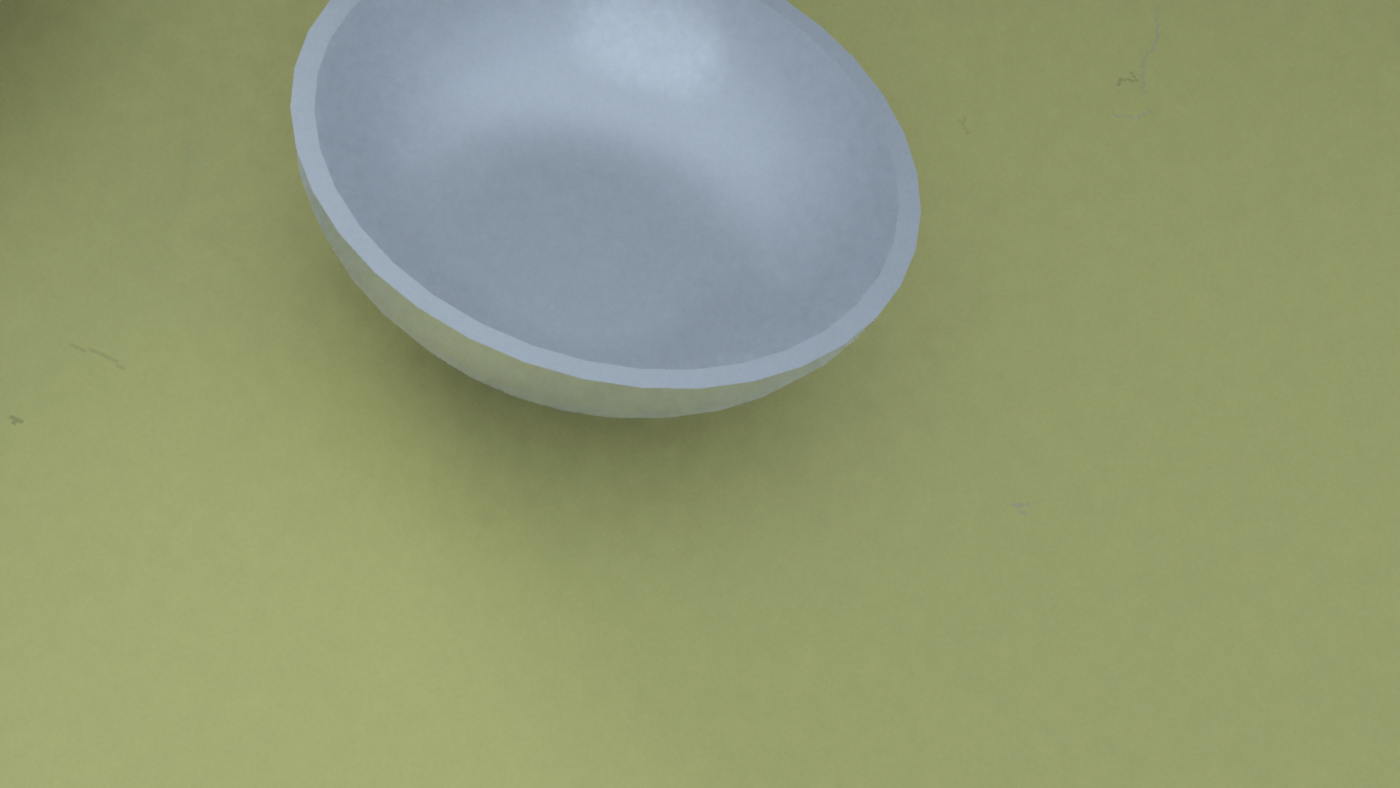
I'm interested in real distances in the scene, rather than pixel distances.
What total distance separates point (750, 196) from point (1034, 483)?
0.056 meters

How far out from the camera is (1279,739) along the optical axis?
0.369m

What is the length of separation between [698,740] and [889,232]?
0.244 feet

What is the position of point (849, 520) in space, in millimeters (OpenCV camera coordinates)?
(19, 16, 375)

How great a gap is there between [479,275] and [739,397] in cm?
4.5

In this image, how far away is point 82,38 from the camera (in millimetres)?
397

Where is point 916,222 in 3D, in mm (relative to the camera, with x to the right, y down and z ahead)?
(28, -22, 378)

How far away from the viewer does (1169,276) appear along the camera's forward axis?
0.421 metres

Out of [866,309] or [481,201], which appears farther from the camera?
[481,201]

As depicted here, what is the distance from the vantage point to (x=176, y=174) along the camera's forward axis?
0.385 metres

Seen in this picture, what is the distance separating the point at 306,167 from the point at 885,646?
9.4 cm

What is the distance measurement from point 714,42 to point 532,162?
0.031m

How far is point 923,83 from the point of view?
435mm

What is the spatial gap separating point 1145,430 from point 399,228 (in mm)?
106

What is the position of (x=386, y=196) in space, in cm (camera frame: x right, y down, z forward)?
(-4.2, -2.6, 38.3)

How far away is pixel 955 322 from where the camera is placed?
404 mm

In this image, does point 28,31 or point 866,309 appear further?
point 28,31

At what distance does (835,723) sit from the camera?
1.159 ft

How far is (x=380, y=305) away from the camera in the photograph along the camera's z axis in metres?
0.355

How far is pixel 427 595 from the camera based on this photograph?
350mm
